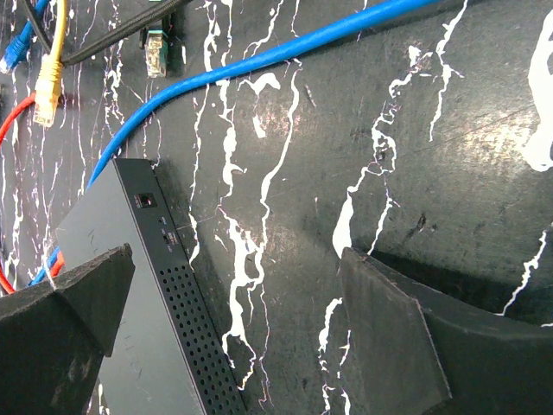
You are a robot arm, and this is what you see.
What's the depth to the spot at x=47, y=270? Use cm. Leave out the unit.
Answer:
30.7
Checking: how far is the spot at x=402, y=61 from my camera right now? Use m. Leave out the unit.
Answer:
0.138
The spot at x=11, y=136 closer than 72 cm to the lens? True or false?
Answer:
true
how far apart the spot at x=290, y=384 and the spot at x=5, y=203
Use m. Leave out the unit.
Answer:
0.388
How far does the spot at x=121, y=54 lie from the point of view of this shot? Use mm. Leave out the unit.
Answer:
241
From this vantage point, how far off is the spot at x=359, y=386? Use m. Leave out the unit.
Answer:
0.157
